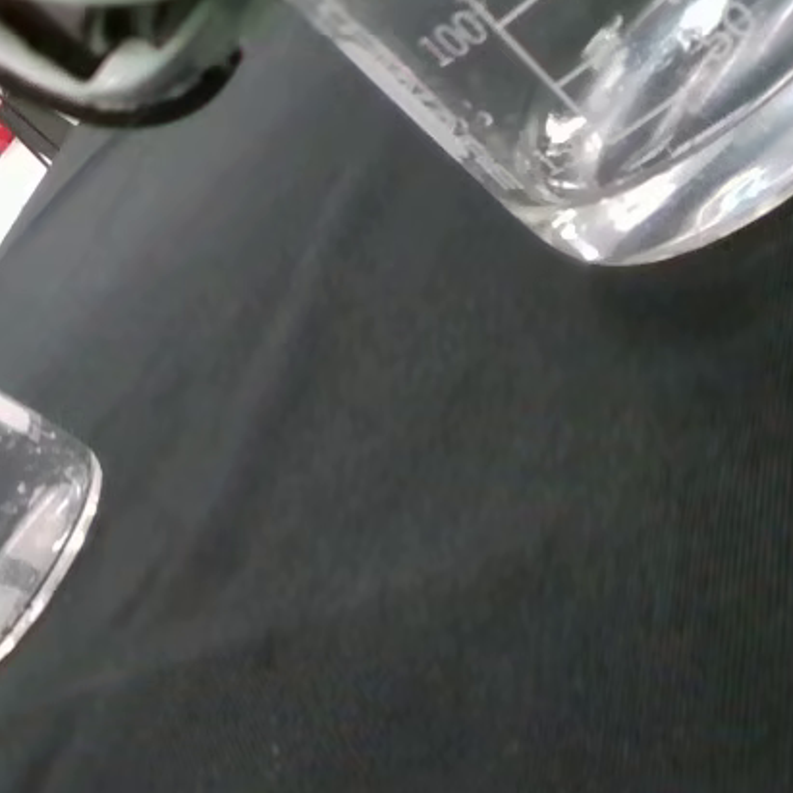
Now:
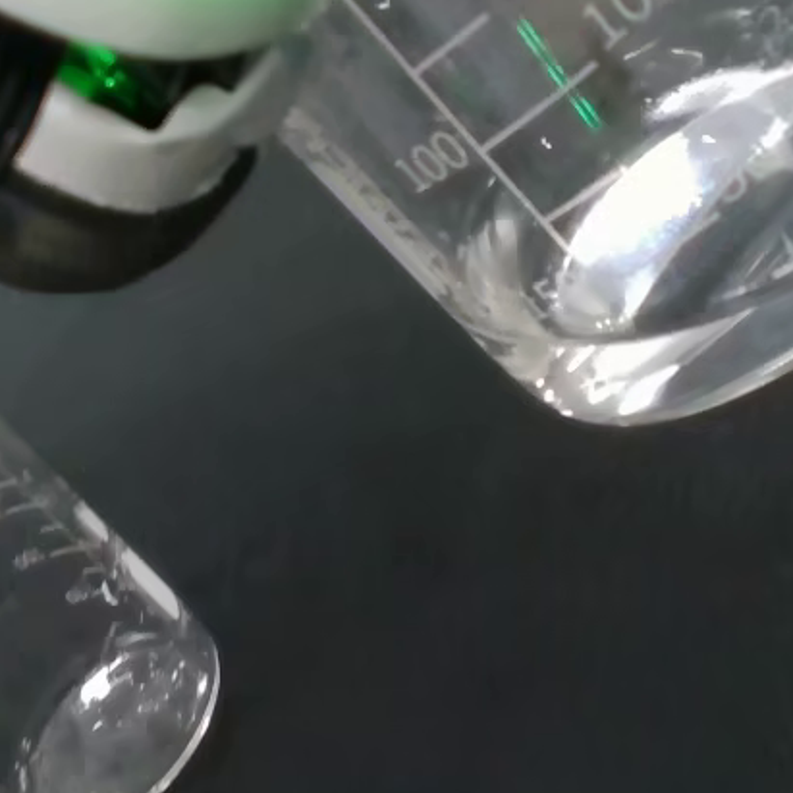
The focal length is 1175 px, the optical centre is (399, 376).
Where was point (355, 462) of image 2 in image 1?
[236, 250]
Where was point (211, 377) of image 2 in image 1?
[155, 240]
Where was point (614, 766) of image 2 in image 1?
[368, 413]
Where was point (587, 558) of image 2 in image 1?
[389, 232]
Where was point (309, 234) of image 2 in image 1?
[248, 81]
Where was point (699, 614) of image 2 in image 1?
[470, 231]
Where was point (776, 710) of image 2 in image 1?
[517, 286]
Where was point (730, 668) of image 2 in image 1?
[485, 268]
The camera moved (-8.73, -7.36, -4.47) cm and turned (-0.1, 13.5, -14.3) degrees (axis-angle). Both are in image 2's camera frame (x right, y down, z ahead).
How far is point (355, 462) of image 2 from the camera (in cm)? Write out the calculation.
Same point in image 1: (236, 250)
Lens distortion: small
Corrected for the turn = (236, 250) rotated by (0.1, -13.5, 14.3) degrees = (-18, 166)
Disparity in x = -18 − 355 = -373 px
Pixels from centre = -18 − 399 = -417 px
Depth = (focal length × move right − pixels from centre × move ahead) ÷ disparity = (1175 × (-8.73) − (-417) × (-4.47)) ÷ (-373) = (-10257.75 − 1863.99) ÷ (-373) = -12121.74 ÷ (-373) = 32.5 cm
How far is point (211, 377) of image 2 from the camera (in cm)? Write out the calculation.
Same point in image 1: (155, 240)
Lens distortion: small
Corrected for the turn = (155, 240) rotated by (0.1, -13.5, 14.3) degrees = (-105, 131)
Disparity in x = -105 − 211 = -316 px
Pixels from centre = -105 − 399 = -504 px
Depth = (focal length × move right − pixels from centre × move ahead) ÷ disparity = (1175 × (-8.73) − (-504) × (-4.47)) ÷ (-316) = (-10257.75 − 2252.88) ÷ (-316) = -12510.63 ÷ (-316) = 39.6 cm
